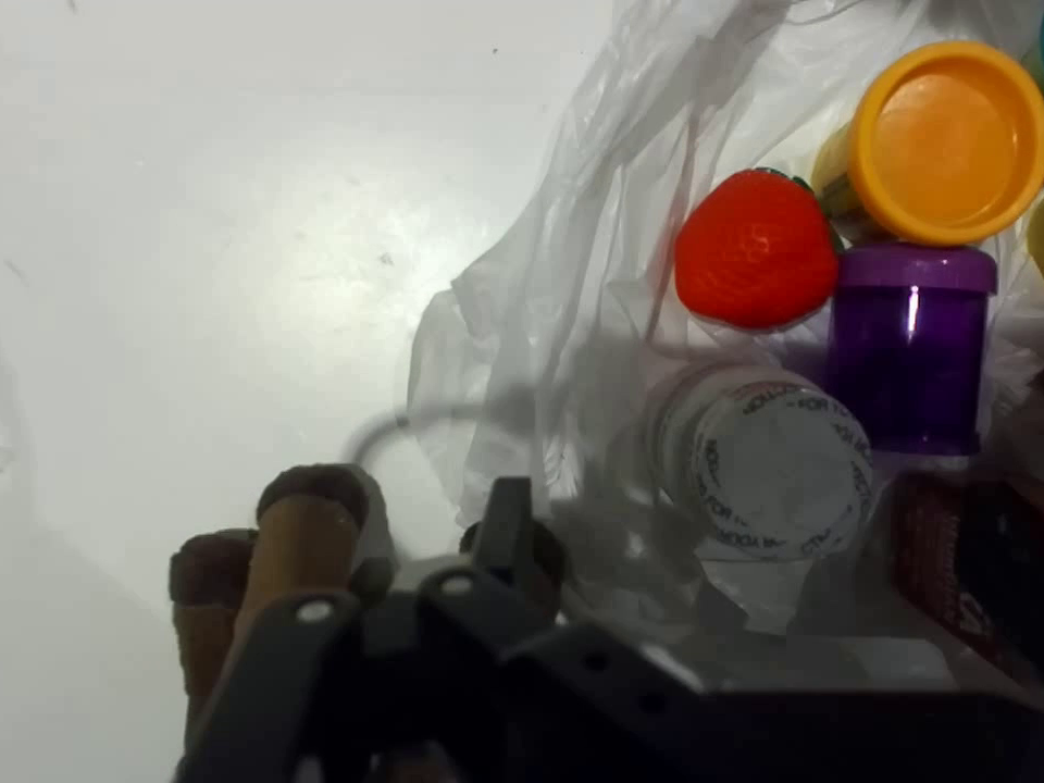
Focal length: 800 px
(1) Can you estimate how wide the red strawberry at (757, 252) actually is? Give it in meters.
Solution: 0.045 m
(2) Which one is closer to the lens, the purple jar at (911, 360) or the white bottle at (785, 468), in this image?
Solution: the white bottle
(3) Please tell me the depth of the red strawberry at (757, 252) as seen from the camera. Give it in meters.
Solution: 0.217 m
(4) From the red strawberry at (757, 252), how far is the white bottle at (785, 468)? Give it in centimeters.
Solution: 6.8 cm
